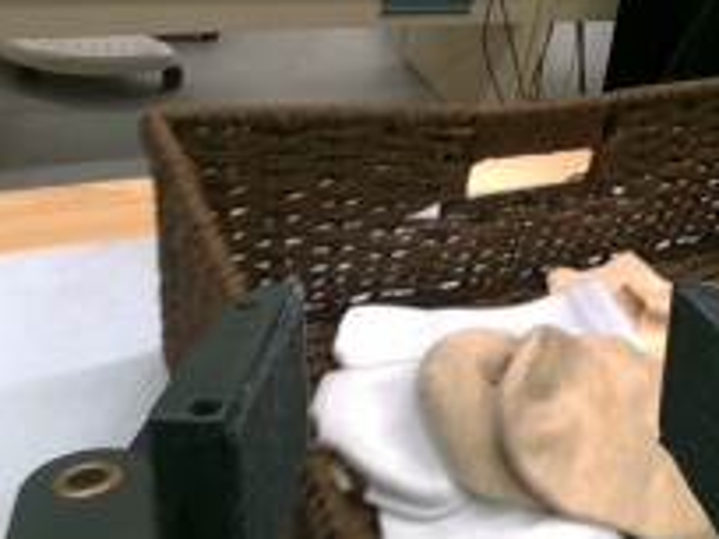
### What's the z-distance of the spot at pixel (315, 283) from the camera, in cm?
Approximately 38.1 centimetres.

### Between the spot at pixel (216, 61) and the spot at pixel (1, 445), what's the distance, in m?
Estimated: 1.893 metres.

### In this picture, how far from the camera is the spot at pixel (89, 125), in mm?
Somewhere near 1801 millimetres.

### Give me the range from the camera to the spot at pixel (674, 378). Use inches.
Roughly 3.9 inches.

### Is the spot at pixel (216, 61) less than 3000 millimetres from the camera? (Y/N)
Y.

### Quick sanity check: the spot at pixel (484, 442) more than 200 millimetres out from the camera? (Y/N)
Y.

